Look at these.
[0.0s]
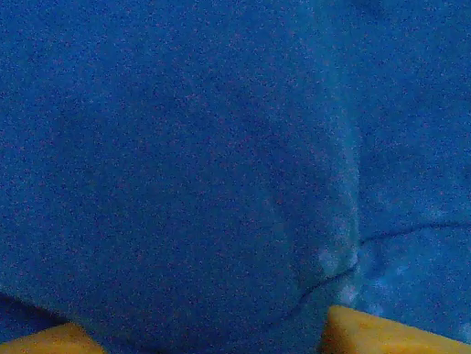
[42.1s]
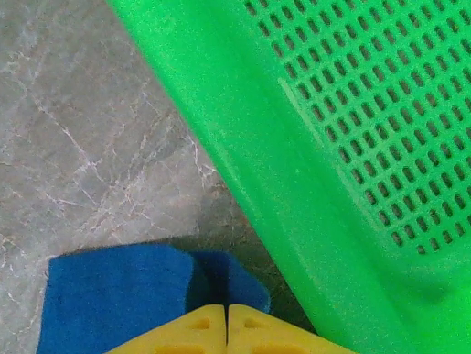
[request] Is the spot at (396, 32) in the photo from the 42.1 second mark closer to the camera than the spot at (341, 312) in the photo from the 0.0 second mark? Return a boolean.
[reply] False
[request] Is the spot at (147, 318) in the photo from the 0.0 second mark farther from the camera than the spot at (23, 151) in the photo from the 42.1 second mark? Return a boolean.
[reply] False
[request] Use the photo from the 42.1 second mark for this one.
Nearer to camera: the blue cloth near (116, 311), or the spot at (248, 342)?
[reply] The spot at (248, 342)
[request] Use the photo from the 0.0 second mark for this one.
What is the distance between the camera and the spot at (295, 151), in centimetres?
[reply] 7.2 centimeters
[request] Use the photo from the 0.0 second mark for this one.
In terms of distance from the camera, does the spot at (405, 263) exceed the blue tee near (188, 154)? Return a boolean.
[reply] True
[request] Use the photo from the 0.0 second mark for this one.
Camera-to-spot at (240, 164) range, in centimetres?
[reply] 6.7 centimeters
